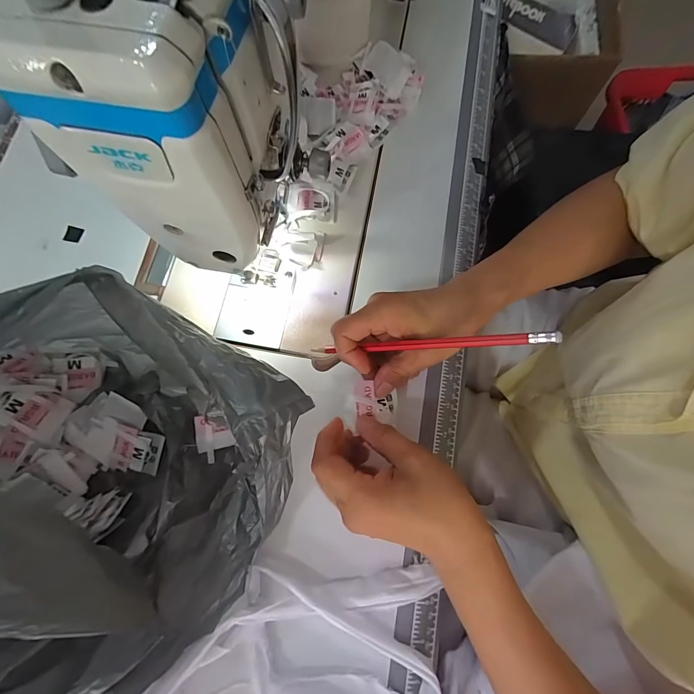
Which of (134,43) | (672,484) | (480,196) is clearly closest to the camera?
(134,43)

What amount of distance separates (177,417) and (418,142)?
0.361m

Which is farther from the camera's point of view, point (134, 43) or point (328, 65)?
point (328, 65)

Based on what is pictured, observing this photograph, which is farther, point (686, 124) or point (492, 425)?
point (492, 425)

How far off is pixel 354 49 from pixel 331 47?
2.6 centimetres

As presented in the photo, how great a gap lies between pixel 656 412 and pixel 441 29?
0.517 meters

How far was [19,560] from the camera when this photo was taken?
0.131 metres

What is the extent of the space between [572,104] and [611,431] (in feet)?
2.320

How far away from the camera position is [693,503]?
0.662 feet

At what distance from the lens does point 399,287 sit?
1.126 feet

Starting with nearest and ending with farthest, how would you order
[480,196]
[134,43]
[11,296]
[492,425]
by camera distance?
[134,43] → [11,296] → [480,196] → [492,425]

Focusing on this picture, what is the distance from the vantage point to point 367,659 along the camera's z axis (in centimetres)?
26.0

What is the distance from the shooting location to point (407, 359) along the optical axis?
0.878 feet

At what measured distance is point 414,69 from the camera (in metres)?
0.386

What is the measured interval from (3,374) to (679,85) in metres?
1.407

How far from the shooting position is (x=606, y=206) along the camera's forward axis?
0.999 feet

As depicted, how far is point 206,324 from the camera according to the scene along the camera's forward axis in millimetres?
322

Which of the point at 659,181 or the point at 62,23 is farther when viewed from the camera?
the point at 659,181

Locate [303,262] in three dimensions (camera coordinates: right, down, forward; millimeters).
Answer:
(-42, -82, 339)

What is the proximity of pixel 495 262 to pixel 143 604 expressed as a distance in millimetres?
320

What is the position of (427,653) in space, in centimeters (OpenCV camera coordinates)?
(6.1, 23.1, 26.5)

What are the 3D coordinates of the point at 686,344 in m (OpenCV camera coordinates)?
(0.213, -0.001, 0.221)

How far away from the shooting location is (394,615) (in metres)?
0.267
